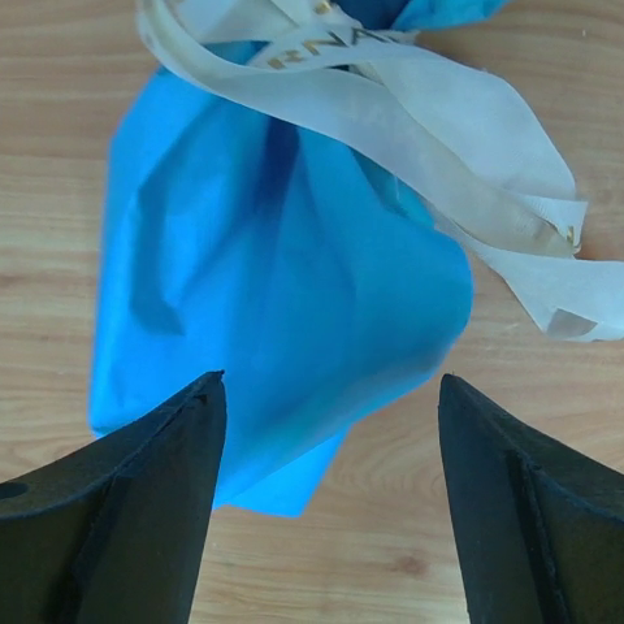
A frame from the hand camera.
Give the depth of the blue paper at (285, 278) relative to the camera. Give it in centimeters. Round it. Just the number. 17
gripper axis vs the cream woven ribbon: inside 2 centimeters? No.
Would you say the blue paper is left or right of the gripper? left
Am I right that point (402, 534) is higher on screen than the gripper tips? No.
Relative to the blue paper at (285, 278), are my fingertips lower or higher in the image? Lower.
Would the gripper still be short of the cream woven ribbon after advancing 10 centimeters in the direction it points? No.
